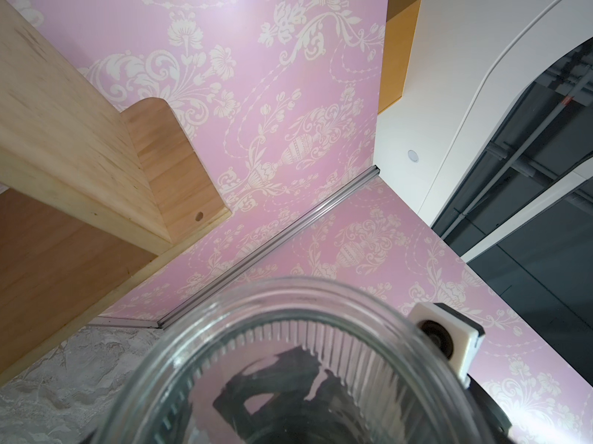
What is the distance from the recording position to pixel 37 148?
122mm

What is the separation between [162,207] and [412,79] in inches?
91.47

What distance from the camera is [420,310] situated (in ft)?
0.501

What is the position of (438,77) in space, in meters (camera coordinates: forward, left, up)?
(1.801, -1.032, 0.988)

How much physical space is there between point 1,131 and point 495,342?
38.62 inches

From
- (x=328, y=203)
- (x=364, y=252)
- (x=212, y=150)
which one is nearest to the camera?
(x=212, y=150)

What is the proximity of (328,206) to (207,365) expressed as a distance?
2.919 ft

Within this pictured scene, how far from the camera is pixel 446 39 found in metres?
1.589

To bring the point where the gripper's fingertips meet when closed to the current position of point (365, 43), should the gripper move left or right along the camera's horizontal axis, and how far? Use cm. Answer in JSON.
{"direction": "right", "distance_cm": 14.9}

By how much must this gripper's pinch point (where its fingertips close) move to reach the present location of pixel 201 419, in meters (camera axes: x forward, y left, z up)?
(-0.028, 0.025, -0.001)

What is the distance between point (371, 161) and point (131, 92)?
78.0cm

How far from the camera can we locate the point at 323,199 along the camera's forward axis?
942 mm

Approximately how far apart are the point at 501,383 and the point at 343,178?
71.2 cm

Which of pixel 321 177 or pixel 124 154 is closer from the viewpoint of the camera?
pixel 124 154

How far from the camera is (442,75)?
1771mm

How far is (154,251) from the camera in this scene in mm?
193

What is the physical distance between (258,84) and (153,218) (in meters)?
0.362

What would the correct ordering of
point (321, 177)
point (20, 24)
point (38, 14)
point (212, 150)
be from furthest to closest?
point (321, 177) → point (212, 150) → point (38, 14) → point (20, 24)

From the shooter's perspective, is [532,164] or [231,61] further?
[532,164]

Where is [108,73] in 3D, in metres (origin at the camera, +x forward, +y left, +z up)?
(0.328, 0.251, 0.185)

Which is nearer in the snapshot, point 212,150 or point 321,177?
point 212,150

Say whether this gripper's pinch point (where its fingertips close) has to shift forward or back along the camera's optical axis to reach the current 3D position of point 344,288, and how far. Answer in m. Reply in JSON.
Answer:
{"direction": "back", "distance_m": 0.020}

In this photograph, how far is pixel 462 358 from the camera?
13.4 centimetres

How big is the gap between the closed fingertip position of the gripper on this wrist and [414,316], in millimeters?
94

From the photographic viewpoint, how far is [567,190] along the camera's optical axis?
1495mm

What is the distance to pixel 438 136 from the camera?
2.163 meters

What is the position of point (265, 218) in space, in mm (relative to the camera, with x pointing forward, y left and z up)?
(803, 101, 13)
